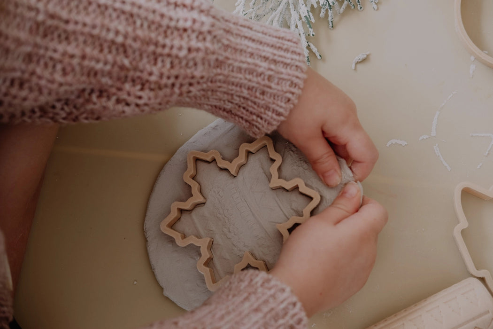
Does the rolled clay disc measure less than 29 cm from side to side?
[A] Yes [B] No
A
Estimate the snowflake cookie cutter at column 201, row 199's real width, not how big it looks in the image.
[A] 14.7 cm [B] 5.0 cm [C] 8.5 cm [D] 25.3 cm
C
